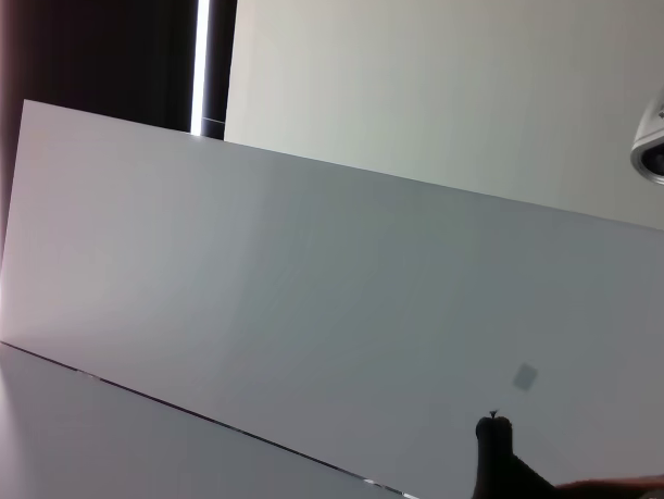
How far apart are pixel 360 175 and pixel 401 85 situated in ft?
1.868

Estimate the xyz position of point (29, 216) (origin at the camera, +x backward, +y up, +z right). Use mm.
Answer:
(-986, 49, -450)

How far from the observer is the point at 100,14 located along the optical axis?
162.1 centimetres

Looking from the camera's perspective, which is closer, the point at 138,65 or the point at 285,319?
the point at 285,319

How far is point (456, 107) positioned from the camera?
125.9 centimetres

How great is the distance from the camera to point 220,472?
79.5 cm

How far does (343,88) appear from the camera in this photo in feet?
4.412

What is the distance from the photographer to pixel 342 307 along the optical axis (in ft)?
2.662

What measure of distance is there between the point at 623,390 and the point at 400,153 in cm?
72.5

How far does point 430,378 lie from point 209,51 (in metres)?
1.063

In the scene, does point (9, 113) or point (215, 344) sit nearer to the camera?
point (215, 344)

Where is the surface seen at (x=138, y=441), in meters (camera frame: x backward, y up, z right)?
(-0.833, -0.242, -0.243)

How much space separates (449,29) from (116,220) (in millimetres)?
712

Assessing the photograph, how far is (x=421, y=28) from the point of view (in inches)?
50.10

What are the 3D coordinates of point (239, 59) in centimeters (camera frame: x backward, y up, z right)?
(-143.5, 41.2, -20.0)

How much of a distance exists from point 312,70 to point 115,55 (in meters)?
0.565

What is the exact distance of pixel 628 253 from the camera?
2.261 feet

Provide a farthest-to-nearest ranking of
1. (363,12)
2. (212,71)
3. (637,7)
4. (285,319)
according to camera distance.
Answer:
(212,71) > (363,12) > (637,7) > (285,319)

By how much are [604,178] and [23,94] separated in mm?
1434

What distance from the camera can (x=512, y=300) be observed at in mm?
735

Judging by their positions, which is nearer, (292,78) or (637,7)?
(637,7)

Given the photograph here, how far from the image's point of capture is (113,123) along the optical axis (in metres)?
0.906

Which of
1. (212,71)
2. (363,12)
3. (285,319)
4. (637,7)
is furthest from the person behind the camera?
(212,71)
